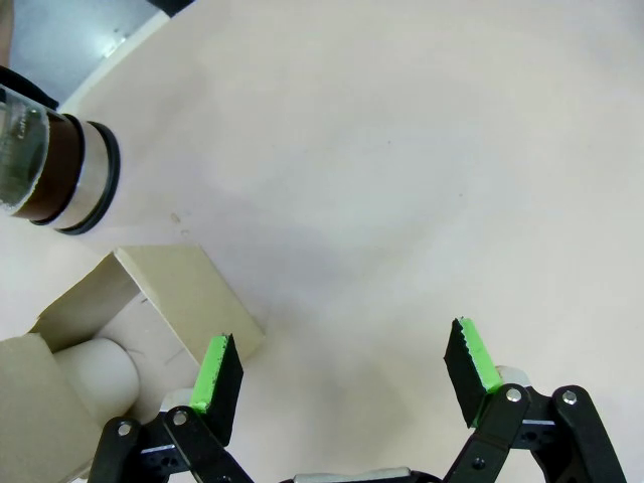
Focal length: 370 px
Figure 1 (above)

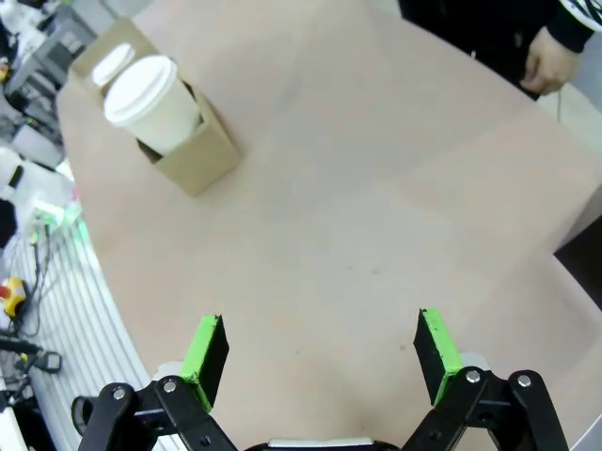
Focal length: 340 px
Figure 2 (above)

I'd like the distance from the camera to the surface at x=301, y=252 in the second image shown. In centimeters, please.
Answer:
Looks like 37.7 cm.
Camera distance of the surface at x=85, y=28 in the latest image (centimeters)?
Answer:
Depth: 151.1 cm.
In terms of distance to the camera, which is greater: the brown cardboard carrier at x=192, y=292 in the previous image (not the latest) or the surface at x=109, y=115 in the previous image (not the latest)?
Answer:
the surface at x=109, y=115 in the previous image (not the latest)
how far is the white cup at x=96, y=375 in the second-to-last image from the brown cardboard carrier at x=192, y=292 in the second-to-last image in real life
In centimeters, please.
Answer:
Around 11.3 cm, point to point.
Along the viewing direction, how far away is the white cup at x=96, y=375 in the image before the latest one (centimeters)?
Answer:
21.6 cm or so.
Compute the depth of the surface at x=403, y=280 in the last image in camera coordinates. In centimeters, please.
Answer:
Somewhere near 33.6 cm.
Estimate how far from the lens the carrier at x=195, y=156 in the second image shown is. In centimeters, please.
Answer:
38.7 cm.
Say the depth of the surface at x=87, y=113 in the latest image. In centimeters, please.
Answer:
It's about 61.9 cm away.
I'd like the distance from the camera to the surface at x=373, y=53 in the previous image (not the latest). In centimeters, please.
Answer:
It's 24.3 cm away.
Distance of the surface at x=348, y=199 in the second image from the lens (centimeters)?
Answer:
Looks like 38.1 cm.
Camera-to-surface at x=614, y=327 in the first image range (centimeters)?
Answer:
Close to 20.6 cm.
